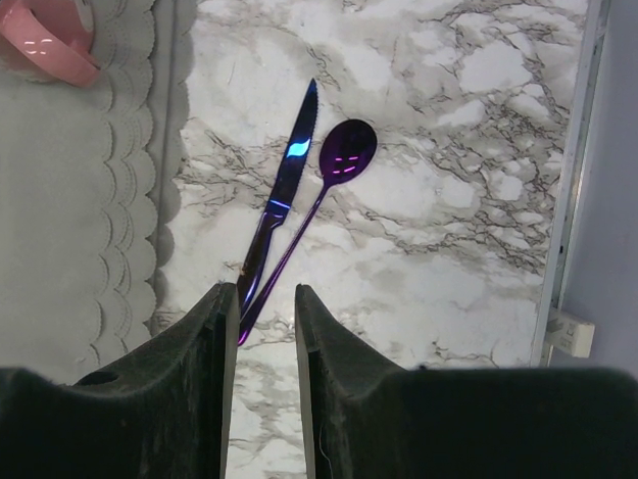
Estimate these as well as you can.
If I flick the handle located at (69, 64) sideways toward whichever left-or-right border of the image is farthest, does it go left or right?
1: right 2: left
1
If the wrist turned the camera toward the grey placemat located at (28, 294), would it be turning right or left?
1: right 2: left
2
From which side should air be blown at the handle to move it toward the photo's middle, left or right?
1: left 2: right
1
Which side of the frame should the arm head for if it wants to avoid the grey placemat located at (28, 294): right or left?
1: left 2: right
2
